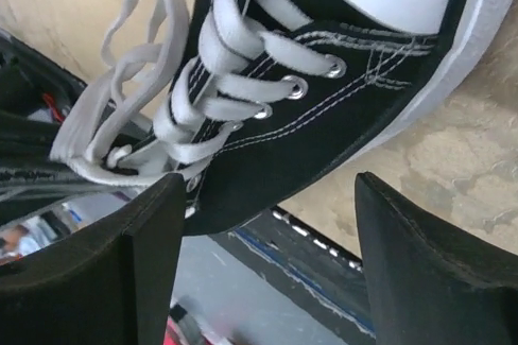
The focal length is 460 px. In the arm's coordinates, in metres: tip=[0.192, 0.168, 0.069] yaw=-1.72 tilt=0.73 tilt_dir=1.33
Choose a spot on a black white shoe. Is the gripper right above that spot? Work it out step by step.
Black white shoe: pixel (339, 32)
Spot straight below the gripper: (310, 143)
Error right in the picture ≈ 0.004 m
Error up in the picture ≈ 0.047 m
Picture right, in the arm's axes = (cos(yaw), sin(yaw)) = (cos(-1.72), sin(-1.72)) = (-0.149, -0.989)
Picture up, in the arm's axes = (-sin(yaw), cos(yaw)) = (0.989, -0.149)
Move = error right × picture right + error up × picture up = 0.004 × (-0.149, -0.989) + 0.047 × (0.989, -0.149) = (0.046, -0.011) m
Target = tip + move = (0.192, 0.168) + (0.046, -0.011) = (0.238, 0.157) m
Length of the move = √(0.046² + (-0.011)²) = 0.047 m
Lined up (within 0.02 m)? 0.047 ≥ 0.02, so no
